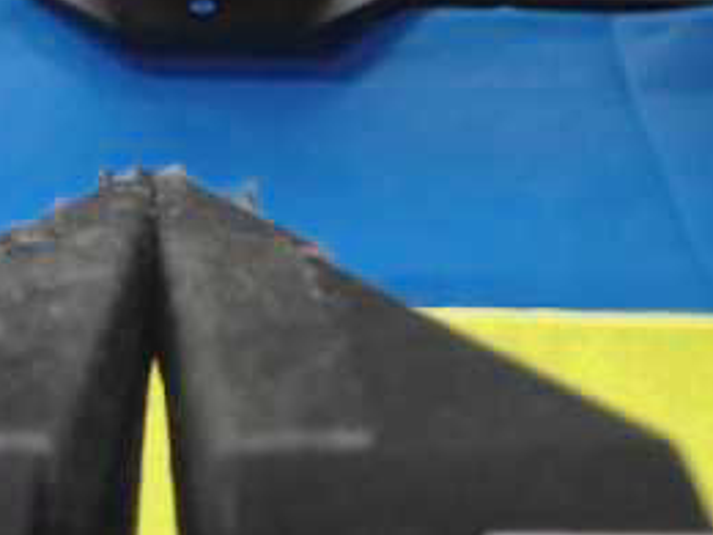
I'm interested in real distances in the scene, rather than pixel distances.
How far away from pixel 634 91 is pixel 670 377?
0.618 feet

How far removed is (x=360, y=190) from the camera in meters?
0.69

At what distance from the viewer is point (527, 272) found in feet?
2.14

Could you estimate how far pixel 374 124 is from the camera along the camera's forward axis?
0.73 metres

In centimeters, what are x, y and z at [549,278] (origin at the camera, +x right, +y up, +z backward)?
(6.9, -0.4, -64.9)

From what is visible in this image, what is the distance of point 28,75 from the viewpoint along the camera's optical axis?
74.9 centimetres

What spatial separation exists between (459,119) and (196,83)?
0.11 meters

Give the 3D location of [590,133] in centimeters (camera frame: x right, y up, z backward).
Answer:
(9.4, 5.4, -73.0)

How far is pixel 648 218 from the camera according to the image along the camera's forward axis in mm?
682

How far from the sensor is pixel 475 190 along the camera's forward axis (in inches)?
27.28

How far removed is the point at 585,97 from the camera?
753 millimetres

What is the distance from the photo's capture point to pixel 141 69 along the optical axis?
0.76 m

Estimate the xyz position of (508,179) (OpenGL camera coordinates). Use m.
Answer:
(0.059, 0.034, -0.699)

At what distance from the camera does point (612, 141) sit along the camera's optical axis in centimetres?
72.7
